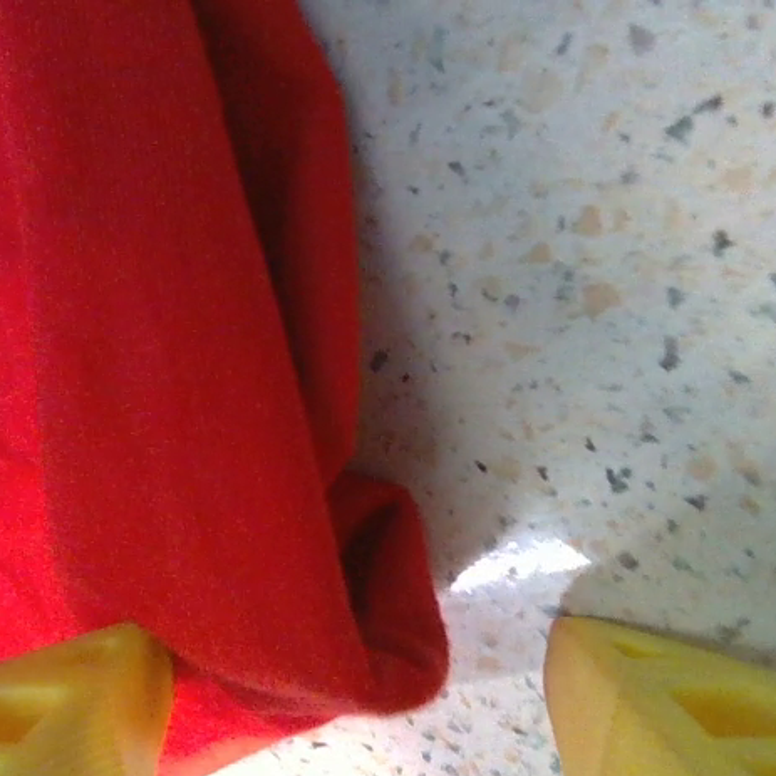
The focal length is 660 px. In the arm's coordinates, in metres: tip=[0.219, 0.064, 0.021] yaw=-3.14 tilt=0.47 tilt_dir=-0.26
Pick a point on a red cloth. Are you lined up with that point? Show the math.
Red cloth: at (86, 367)
Where the gripper would land: (357, 652)
Gap right in the picture ≈ -0.035 m
Gap up in the picture ≈ 0.041 m
Picture right, in the arm's axes = (cos(yaw), sin(yaw)) = (cos(-3.14), sin(-3.14)) = (-1.000, -0.002)
Picture up, in the arm's axes = (-sin(yaw), cos(yaw)) = (0.002, -1.000)
Move = gap right × picture right + gap up × picture up = -0.035 × (-1.000, -0.002) + 0.041 × (0.002, -1.000) = (0.035, -0.041) m
Goal = tip + move = (0.219, 0.064) + (0.035, -0.041) = (0.254, 0.023) m
Length of the move = √(0.035² + (-0.041)²) = 0.054 m
Lined up (within 0.02 m)? 0.054 ≥ 0.02, so no
